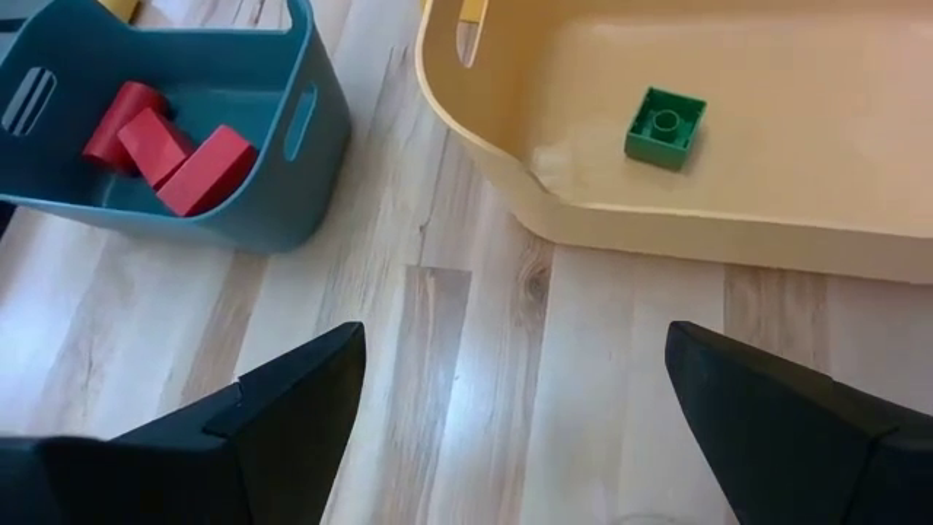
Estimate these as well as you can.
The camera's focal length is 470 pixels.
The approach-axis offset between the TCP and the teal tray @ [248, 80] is 0.258 m.
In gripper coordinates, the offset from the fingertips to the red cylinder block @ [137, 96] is 0.243 m left, 0.055 m up and 0.248 m forward.
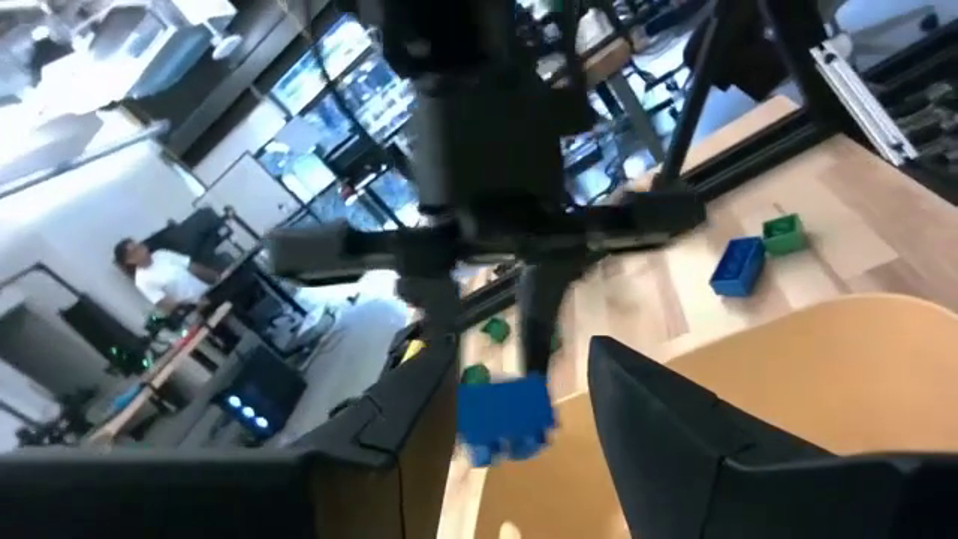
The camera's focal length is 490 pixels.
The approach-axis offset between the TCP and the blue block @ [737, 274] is 0.355 m.
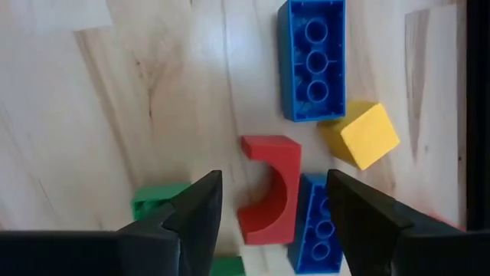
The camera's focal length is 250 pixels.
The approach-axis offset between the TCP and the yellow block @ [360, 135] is 0.037 m.
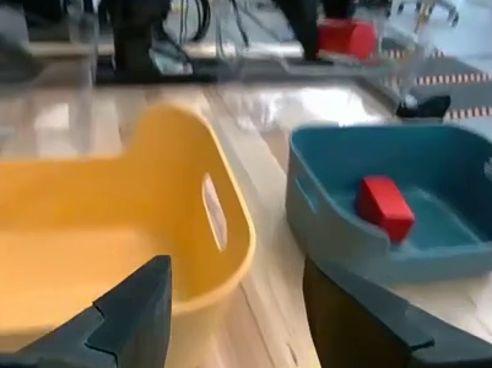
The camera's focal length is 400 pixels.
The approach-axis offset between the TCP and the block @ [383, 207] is 0.243 m.
